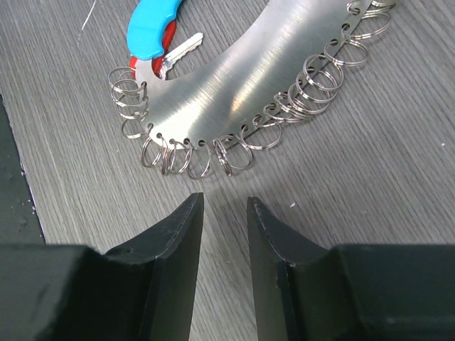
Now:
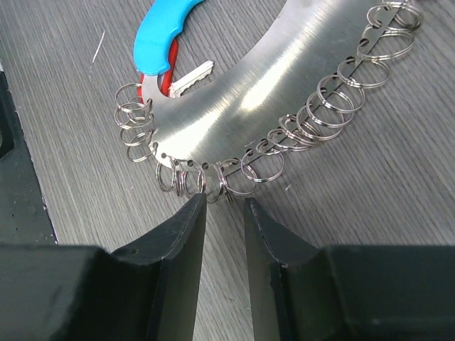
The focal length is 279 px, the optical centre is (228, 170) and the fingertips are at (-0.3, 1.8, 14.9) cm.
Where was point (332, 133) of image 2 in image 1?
[319, 108]
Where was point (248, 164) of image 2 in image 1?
[244, 138]
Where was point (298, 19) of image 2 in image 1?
[286, 7]
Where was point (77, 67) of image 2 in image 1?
[64, 33]
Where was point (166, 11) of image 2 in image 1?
out of view
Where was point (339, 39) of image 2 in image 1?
[323, 24]
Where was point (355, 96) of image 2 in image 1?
[336, 76]
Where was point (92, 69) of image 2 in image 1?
[81, 36]
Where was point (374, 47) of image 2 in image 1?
[355, 29]
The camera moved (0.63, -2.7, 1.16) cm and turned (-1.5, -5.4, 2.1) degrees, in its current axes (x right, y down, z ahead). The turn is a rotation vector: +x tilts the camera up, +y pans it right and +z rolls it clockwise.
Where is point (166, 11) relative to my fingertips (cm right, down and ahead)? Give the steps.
In image 1: out of view, so can't triangulate
Depth by eye ≈ 16.9 cm
Right of the camera = (x - centre x) * depth / focal length = (166 - 228) * 16.9 / 279 = -3.8 cm
Down from the camera = (y - centre y) * depth / focal length = (11 - 170) * 16.9 / 279 = -9.6 cm
Offset = (right, down, depth) - fingertips = (-3.8, -9.6, 16.9) - (-0.3, 1.8, 14.9) = (-3.5, -11.4, 2.0) cm
Would the fingertips close on that exact spot? no
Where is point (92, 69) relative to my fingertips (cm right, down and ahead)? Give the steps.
In image 1: (81, 36)
Lens distortion: small
With the camera's turn undone = (81, 36) rotated by (1.5, 5.4, -2.1) degrees = (107, 38)
Shift in y = 38 - 69 = -31 px
Pixels from centre = 38 - 170 = -132 px
Depth = (focal length * move down - pixels from centre * move ahead) / shift = (279 * (-2.7) - (-132) * 1.16) / (-31) = (-753.3 - (-153.12)) / (-31) = -600.18 / (-31) = 19.4 cm
Right of the camera = (x - centre x) * depth / focal length = (92 - 228) * 19.4 / 279 = -9.5 cm
Down from the camera = (y - centre y) * depth / focal length = (69 - 170) * 19.4 / 279 = -7.0 cm
Offset = (right, down, depth) - fingertips = (-9.5, -7.0, 19.4) - (-0.3, 1.8, 14.9) = (-9.2, -8.8, 4.5) cm
Would the fingertips close on that exact spot? no
